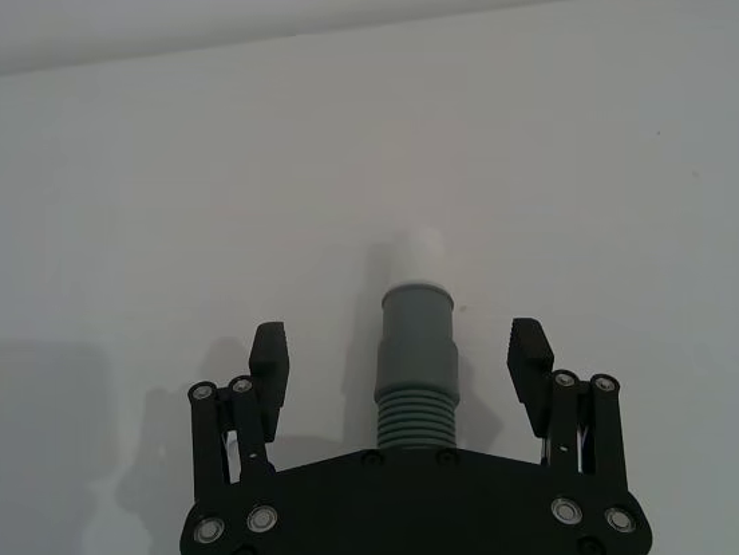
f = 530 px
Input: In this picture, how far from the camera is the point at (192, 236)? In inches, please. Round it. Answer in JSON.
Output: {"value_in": 10}
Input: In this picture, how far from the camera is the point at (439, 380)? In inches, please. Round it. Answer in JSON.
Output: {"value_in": 6}
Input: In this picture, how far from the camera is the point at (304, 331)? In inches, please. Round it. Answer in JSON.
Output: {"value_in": 9}
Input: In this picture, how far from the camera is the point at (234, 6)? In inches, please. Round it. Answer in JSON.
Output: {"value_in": 13}
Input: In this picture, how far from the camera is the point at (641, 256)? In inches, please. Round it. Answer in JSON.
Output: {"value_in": 9}
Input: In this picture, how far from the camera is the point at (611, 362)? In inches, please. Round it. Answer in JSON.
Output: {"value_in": 8}
